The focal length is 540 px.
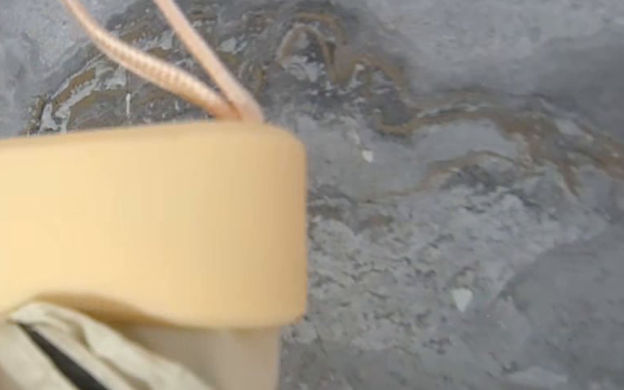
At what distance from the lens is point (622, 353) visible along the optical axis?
0.616 feet

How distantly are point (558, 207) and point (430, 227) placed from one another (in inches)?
1.35

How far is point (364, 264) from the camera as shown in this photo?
0.178m

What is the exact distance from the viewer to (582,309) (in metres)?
0.188

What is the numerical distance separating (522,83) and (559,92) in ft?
0.033

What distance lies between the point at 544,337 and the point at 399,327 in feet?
0.125

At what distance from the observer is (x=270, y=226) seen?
0.224 feet

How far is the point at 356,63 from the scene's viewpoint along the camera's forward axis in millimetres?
186

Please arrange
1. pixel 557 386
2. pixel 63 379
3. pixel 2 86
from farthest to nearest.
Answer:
pixel 557 386
pixel 2 86
pixel 63 379

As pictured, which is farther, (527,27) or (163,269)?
(527,27)

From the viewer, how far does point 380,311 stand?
0.579 feet

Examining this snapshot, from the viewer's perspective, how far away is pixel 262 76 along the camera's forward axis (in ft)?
0.591

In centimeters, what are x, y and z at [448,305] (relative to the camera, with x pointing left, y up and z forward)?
(-3.6, -3.0, 18.1)

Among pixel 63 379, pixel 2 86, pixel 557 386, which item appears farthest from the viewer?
pixel 557 386

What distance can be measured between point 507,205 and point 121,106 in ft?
0.386

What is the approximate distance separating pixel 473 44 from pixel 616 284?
0.074m

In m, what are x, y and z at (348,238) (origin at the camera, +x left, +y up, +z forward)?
(-0.009, -0.012, 0.178)

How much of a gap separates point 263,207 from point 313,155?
4.43 inches

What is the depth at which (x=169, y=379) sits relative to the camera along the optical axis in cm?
5.9

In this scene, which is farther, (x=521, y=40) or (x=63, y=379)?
(x=521, y=40)

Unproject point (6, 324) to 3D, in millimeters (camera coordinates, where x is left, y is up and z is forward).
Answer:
(36, -15, 58)

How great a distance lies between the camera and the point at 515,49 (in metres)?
0.196

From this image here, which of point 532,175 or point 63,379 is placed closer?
point 63,379
